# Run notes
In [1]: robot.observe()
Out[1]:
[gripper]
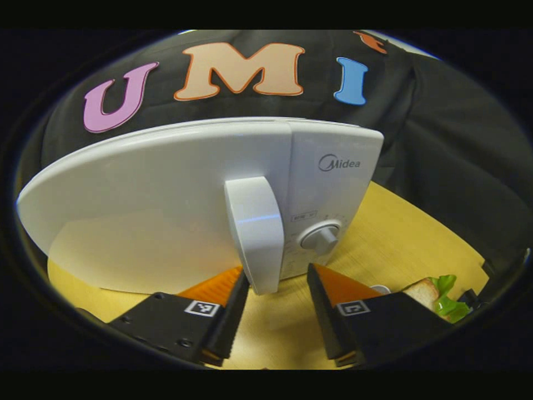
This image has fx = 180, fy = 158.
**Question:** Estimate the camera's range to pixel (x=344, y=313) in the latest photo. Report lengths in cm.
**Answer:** roughly 6.2 centimeters

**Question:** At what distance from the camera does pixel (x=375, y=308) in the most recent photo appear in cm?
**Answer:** roughly 6.0 centimeters

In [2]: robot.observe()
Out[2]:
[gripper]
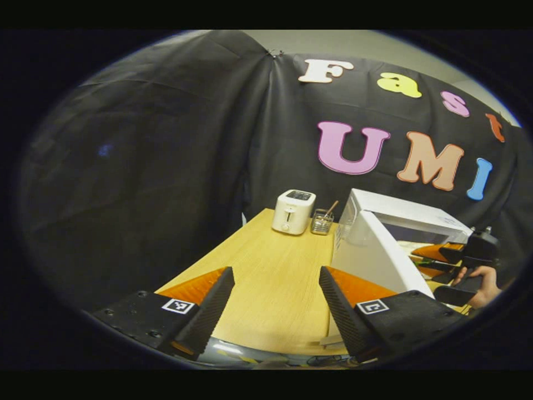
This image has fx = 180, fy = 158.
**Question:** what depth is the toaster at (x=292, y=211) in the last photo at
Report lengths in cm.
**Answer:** roughly 59.2 centimeters

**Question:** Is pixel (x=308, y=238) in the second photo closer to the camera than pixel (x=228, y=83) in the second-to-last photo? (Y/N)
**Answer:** N

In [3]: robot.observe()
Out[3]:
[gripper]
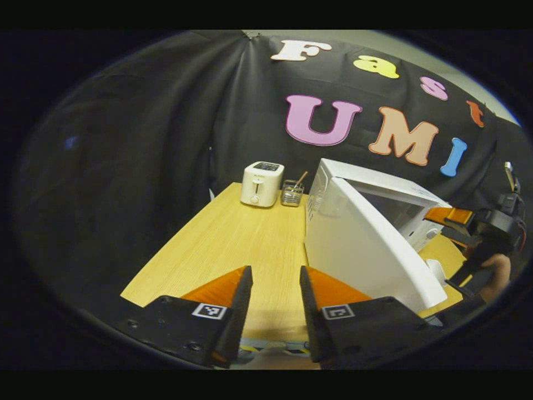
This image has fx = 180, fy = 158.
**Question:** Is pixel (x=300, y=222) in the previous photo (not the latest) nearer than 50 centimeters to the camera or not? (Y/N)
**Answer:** N

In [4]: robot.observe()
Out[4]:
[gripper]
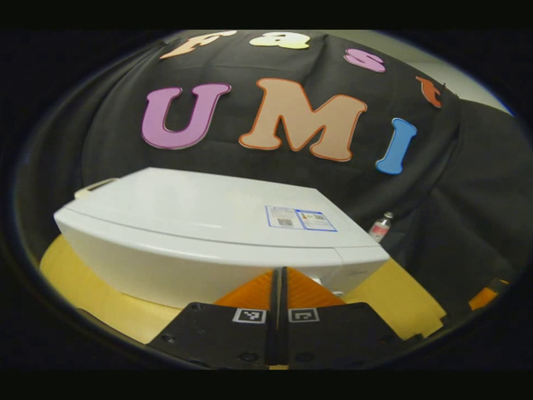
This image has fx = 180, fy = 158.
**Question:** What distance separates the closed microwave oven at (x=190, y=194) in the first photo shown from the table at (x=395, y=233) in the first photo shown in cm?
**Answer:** roughly 39.7 centimeters

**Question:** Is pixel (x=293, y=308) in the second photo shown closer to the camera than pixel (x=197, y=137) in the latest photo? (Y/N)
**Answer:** Y

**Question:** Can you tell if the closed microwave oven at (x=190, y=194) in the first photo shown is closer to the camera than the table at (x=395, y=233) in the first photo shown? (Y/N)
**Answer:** Y

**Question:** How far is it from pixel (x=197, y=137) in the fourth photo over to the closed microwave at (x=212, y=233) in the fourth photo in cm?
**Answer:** roughly 42.2 centimeters

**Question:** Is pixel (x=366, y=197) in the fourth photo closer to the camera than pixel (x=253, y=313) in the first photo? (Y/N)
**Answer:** N

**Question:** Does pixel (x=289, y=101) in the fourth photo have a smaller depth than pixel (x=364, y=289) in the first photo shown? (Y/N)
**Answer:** N

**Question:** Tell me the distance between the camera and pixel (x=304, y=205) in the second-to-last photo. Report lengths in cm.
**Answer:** roughly 70.0 centimeters

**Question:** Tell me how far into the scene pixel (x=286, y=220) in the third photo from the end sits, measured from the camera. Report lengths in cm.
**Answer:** roughly 60.8 centimeters

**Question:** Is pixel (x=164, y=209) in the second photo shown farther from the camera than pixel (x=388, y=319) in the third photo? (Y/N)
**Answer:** Y

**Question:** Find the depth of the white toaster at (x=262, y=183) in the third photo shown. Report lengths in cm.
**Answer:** roughly 57.4 centimeters

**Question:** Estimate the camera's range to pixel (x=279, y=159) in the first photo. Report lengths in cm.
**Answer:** roughly 10.1 centimeters

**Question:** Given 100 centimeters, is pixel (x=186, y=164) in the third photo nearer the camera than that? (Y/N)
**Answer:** Y

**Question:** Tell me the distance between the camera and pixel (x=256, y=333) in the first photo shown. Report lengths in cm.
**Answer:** roughly 15.7 centimeters

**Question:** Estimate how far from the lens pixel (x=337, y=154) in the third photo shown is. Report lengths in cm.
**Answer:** roughly 68.2 centimeters

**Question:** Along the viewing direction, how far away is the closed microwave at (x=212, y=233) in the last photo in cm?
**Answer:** roughly 15.8 centimeters

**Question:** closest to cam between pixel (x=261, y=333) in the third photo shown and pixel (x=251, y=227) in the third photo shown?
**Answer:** pixel (x=261, y=333) in the third photo shown

